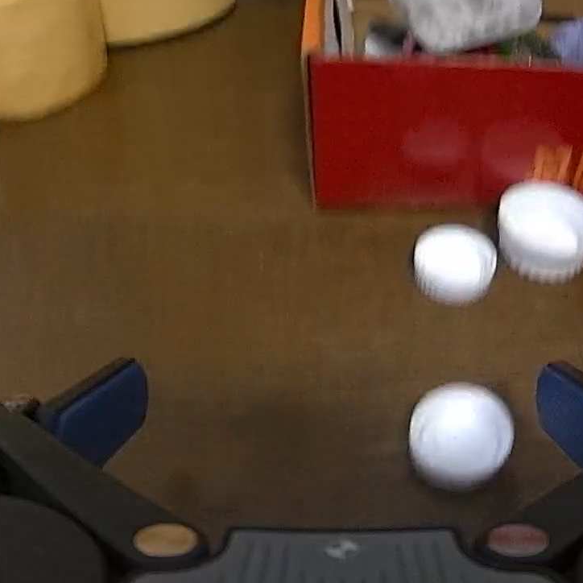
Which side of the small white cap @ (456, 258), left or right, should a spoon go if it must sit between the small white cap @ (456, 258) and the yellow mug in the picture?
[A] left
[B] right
A
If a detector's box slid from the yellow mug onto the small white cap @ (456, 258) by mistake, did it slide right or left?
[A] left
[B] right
B
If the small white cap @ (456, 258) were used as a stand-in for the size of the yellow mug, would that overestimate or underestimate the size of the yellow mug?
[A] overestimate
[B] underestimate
B
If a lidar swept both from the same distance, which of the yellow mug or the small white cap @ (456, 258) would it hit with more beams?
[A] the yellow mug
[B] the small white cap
A
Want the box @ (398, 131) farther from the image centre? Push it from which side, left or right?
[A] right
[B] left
B
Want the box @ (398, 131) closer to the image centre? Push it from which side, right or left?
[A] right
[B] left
A
